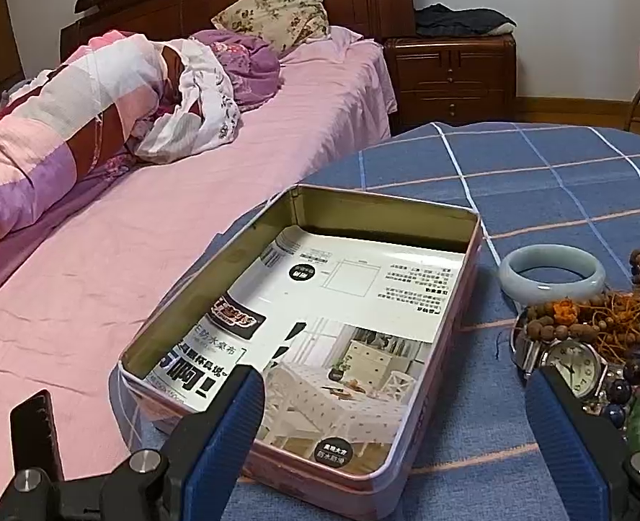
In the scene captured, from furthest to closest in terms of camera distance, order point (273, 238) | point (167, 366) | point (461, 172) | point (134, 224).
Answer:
point (134, 224) → point (461, 172) → point (273, 238) → point (167, 366)

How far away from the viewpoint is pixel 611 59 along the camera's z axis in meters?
1.67

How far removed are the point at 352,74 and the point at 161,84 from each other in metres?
0.63

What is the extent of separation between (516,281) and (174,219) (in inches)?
24.90

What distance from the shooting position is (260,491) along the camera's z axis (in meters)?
0.19

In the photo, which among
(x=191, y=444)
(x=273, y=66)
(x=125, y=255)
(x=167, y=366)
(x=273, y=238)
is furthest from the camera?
(x=273, y=66)

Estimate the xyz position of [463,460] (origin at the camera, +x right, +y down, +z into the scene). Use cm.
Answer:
(6.7, 9.8, 19.2)

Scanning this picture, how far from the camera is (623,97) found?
1759 millimetres

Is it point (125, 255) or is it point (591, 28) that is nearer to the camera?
point (125, 255)

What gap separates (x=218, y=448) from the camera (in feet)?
0.28

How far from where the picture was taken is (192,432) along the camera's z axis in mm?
86

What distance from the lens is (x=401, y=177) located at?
40.6cm

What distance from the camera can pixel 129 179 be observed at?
0.96m

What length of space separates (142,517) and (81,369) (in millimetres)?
523

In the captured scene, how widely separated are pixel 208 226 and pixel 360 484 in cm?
61.0

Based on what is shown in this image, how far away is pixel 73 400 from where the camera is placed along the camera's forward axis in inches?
17.99

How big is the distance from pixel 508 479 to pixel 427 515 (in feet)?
0.14

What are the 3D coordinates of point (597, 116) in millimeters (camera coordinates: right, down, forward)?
(1355, -727, 1808)

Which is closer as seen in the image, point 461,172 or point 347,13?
point 461,172

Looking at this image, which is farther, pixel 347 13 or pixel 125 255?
pixel 347 13

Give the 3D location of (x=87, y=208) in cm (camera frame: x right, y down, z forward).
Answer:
(-51.4, -10.8, 87.4)

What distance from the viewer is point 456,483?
18.3 cm

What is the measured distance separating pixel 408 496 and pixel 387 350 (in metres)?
0.09
